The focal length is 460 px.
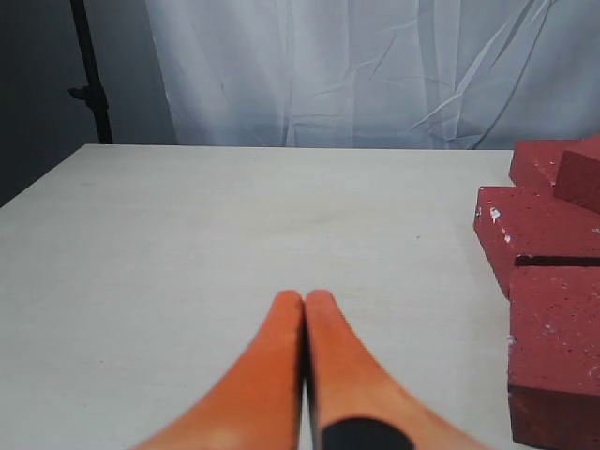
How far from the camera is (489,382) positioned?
0.322 meters

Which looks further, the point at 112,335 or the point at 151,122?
the point at 151,122

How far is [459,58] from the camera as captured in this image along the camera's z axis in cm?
65.3

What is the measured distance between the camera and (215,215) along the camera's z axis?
0.527m

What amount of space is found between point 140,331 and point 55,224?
22.0cm

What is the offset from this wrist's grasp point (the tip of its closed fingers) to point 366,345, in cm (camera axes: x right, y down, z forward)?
(5.0, 7.6, 23.3)

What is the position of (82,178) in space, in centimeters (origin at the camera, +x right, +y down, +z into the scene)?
(-28.6, -3.4, 61.6)

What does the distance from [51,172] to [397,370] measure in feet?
1.762

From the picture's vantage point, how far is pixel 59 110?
0.789 meters

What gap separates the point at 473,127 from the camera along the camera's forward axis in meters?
0.700

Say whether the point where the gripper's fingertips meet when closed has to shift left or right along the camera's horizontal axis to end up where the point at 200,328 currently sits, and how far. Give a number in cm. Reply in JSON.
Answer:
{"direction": "left", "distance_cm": 8.1}

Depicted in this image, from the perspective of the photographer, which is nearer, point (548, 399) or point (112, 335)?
point (548, 399)

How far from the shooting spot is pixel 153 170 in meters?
0.635

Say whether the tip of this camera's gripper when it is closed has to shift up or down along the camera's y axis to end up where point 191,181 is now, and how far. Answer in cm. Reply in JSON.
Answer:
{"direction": "up", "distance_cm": 6.2}

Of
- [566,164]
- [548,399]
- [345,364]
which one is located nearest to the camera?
[345,364]

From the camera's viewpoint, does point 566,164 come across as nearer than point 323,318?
No

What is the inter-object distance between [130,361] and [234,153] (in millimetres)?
386

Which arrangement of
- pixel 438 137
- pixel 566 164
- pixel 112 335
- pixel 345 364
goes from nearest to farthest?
pixel 345 364, pixel 112 335, pixel 566 164, pixel 438 137

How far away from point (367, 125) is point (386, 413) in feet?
2.205

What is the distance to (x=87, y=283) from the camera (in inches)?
16.83

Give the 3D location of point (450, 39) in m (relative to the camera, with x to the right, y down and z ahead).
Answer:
(0.209, -0.227, 0.642)

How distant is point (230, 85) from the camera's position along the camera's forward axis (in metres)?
0.706

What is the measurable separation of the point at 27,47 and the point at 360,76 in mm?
530

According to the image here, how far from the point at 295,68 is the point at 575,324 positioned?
509mm

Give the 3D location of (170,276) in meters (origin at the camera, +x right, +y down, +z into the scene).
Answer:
(-0.120, 0.067, 0.433)

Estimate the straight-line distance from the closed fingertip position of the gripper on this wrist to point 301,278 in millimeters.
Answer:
307

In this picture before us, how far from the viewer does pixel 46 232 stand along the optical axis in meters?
0.504
